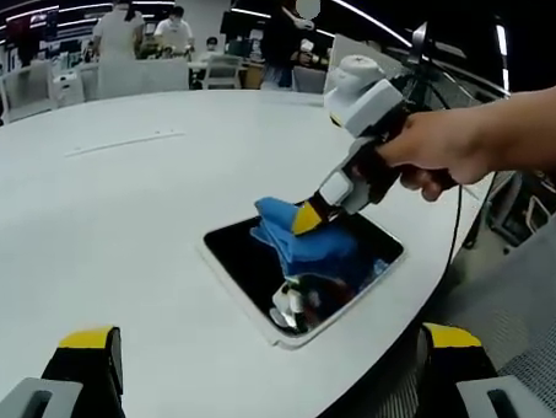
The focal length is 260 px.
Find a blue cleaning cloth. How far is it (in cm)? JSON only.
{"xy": [327, 252], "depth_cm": 28.8}
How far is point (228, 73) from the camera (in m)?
3.099
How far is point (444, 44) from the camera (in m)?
2.827
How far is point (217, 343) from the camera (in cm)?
20.4
